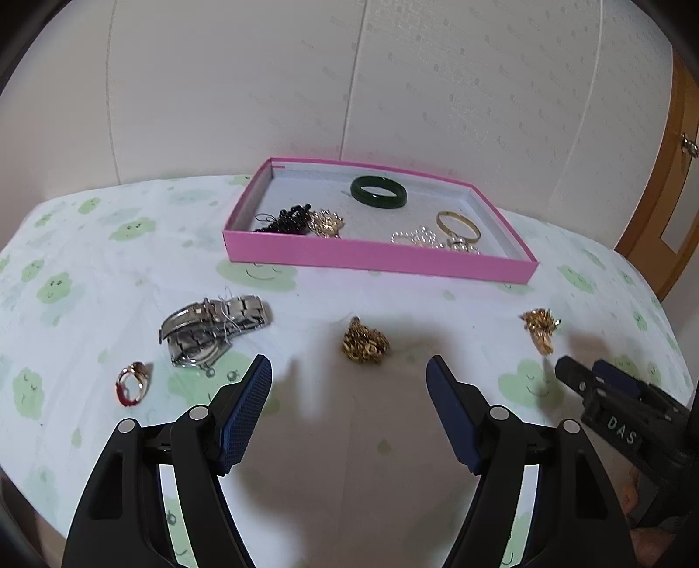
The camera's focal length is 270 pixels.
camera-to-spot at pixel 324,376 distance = 15.1 centimeters
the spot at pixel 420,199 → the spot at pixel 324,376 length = 27.9 centimeters
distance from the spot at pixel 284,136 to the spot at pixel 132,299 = 27.6 centimeters
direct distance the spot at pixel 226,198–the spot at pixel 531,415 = 36.4 centimeters
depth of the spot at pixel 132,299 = 16.3 centimeters
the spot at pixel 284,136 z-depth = 31.3 centimeters
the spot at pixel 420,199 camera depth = 33.9 centimeters
